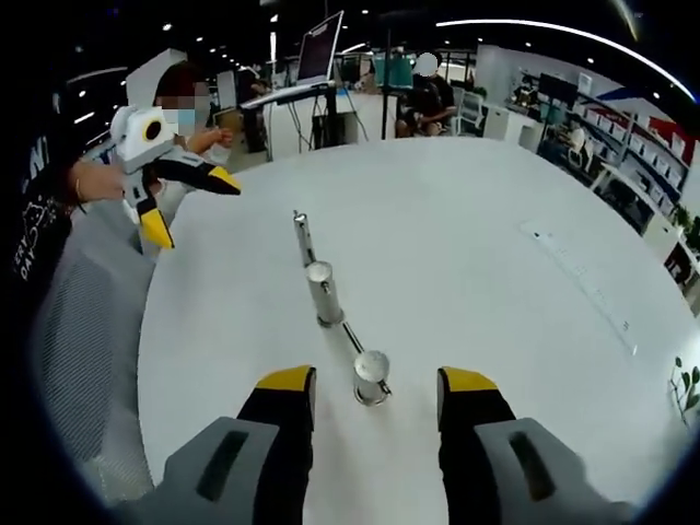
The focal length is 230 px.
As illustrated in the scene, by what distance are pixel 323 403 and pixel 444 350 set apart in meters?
0.111

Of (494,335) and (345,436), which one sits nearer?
(345,436)

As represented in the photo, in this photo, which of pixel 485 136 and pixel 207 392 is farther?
pixel 485 136

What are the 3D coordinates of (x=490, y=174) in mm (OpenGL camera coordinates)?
(290, 214, -448)

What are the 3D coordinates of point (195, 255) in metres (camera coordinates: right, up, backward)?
(-0.251, 0.018, -0.277)

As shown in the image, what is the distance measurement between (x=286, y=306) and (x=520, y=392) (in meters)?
0.237

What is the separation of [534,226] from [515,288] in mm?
166

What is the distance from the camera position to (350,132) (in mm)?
1899

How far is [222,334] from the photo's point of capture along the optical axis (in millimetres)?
195

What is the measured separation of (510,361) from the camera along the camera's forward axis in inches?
6.70

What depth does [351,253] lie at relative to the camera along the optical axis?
27.0 cm

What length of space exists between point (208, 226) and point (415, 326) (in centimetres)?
35.4

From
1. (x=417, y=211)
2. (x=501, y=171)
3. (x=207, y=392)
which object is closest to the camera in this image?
(x=207, y=392)

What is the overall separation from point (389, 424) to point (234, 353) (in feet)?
0.493

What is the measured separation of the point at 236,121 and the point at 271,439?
495.1cm

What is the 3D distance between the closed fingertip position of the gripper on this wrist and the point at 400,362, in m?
0.063

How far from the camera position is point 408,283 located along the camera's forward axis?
23.8 centimetres

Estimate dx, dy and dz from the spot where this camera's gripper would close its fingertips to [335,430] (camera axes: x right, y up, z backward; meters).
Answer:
(-0.026, -0.060, -0.016)

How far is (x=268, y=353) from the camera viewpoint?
0.185 metres

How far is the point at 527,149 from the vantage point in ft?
8.578

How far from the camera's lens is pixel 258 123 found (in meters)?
2.612

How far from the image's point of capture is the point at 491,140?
2.289 feet

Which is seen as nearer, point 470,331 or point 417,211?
point 470,331

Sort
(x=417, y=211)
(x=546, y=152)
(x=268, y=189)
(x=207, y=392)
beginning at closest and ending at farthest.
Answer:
(x=207, y=392) < (x=417, y=211) < (x=268, y=189) < (x=546, y=152)

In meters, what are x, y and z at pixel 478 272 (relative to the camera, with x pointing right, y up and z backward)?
(0.131, -0.006, -0.245)

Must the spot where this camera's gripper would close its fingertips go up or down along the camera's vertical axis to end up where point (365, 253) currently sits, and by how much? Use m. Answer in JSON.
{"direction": "up", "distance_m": 0.078}

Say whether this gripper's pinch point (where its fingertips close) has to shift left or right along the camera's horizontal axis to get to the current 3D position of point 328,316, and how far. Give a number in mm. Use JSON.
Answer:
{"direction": "left", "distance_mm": 35}
